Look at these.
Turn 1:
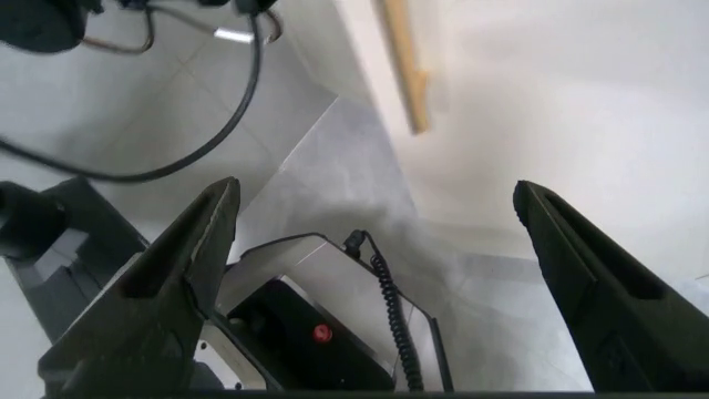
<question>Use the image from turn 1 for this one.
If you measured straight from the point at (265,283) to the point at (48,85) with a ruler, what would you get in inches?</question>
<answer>approximately 17.8 inches</answer>
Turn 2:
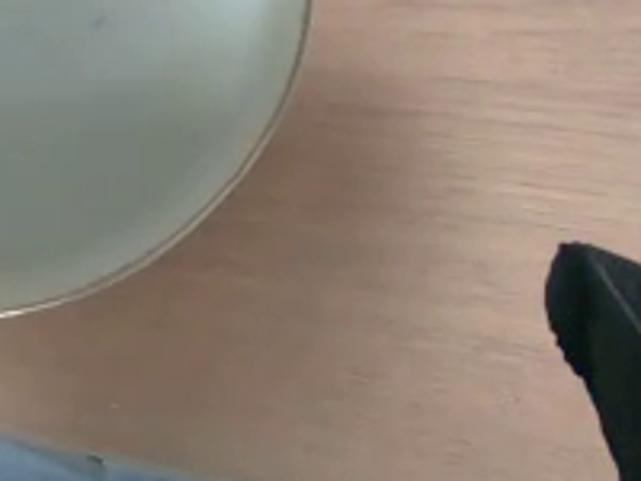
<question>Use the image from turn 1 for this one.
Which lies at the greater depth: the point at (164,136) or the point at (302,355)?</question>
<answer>the point at (164,136)</answer>
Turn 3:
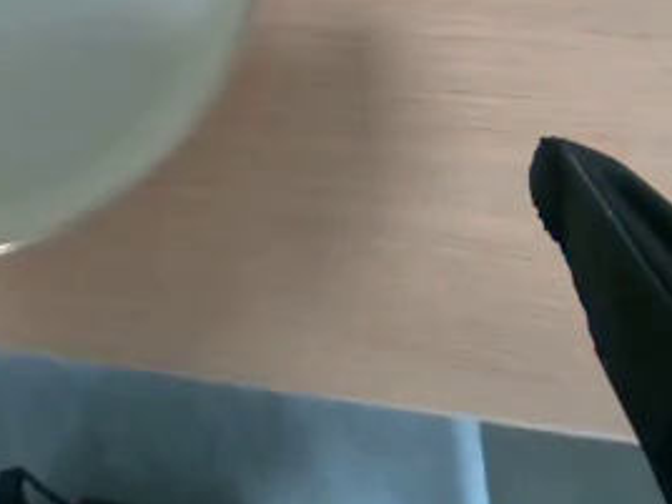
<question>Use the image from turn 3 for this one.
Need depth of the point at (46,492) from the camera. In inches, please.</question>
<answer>approximately 31.3 inches</answer>
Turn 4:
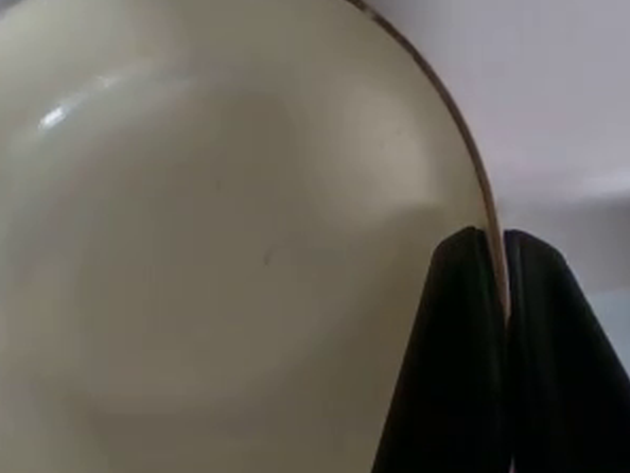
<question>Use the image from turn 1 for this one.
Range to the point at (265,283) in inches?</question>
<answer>approximately 26.1 inches</answer>
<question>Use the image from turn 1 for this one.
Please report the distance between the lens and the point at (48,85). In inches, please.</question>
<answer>approximately 20.8 inches</answer>
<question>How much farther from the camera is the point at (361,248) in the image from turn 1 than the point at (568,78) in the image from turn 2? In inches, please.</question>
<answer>17.1 inches</answer>
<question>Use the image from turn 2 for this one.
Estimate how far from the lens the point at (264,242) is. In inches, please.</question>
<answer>approximately 9.5 inches</answer>
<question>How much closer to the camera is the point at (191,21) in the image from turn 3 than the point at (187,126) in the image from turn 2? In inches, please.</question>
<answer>2.0 inches</answer>
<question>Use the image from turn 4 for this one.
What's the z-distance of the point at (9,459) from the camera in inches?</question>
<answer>approximately 6.7 inches</answer>
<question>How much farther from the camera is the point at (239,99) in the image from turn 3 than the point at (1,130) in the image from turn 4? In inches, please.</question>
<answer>1.1 inches</answer>
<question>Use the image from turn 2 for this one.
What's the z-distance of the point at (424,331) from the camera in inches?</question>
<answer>approximately 9.2 inches</answer>
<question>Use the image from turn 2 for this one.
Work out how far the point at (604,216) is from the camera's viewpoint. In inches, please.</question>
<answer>approximately 9.7 inches</answer>
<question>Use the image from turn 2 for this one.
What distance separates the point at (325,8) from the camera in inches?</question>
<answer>approximately 10.5 inches</answer>
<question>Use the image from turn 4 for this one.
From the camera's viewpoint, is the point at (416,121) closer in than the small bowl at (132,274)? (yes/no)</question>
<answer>yes</answer>
